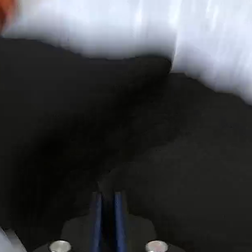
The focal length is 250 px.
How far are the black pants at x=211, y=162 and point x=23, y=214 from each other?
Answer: 126 millimeters
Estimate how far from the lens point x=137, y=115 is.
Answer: 189 millimeters
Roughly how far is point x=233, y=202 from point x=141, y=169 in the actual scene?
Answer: 62 millimeters
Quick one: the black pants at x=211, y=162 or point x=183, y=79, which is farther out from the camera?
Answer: Point x=183, y=79
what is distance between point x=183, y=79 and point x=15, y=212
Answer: 169 millimeters
